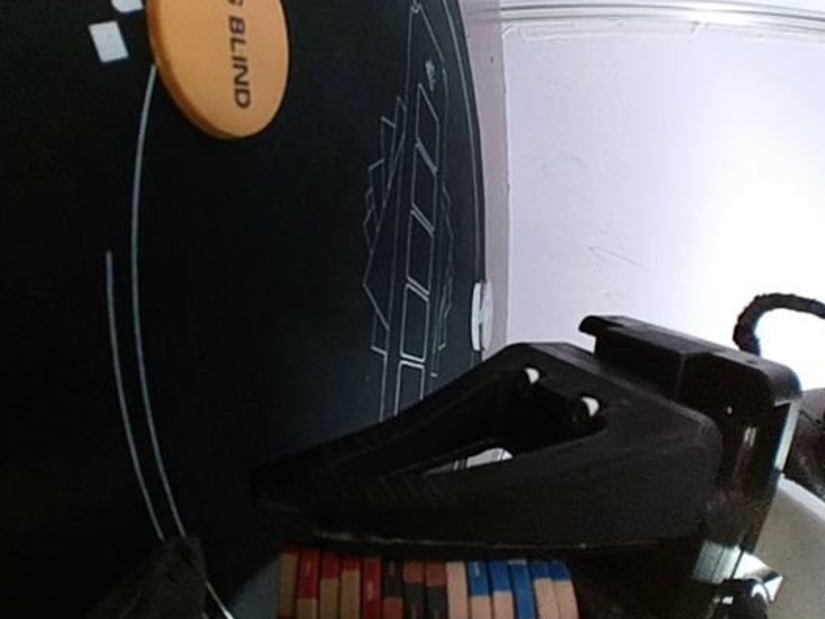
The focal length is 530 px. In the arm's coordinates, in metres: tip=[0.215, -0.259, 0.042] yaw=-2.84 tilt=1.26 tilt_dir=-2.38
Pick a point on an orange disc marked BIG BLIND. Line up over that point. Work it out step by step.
Orange disc marked BIG BLIND: pixel (214, 10)
Where the gripper would land: (365, 568)
Gap right in the picture ≈ -0.010 m
Gap up in the picture ≈ 0.111 m
Picture right, in the arm's axes = (cos(yaw), sin(yaw)) = (cos(-2.84), sin(-2.84)) = (-0.955, -0.297)
Picture up, in the arm's axes = (-sin(yaw), cos(yaw)) = (0.297, -0.955)
Move = gap right × picture right + gap up × picture up = -0.010 × (-0.955, -0.297) + 0.111 × (0.297, -0.955) = (0.043, -0.103) m
New position = tip + move = (0.215, -0.259) + (0.043, -0.103) = (0.258, -0.362) m
Length of the move = √(0.043² + (-0.103)²) = 0.112 m
Lined up before moving (within 0.02 m)? 0.112 ≥ 0.02, so no
